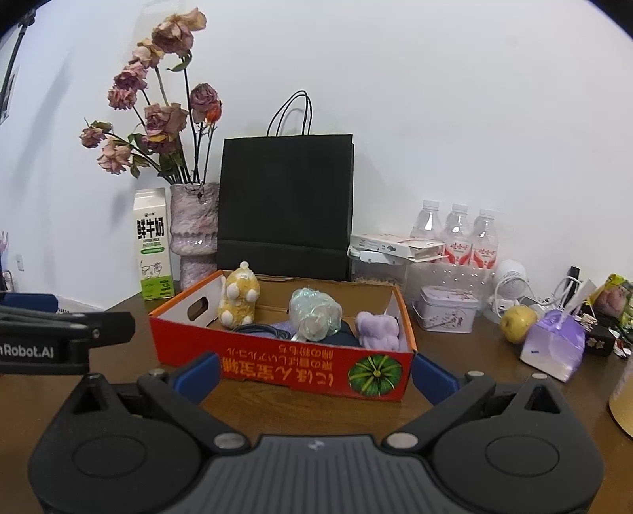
depth reading for the surface at <479, 214> (mm) = 526
distance camera to the surface at <126, 400> (mm) = 71
the surface at <282, 294> camera depth (mm) = 538
the surface at <464, 77> camera distance (mm) = 452
depth gap the surface at <84, 187> vs the surface at <390, 76> (mm) = 218
distance camera to the surface at <169, 337> (mm) = 334
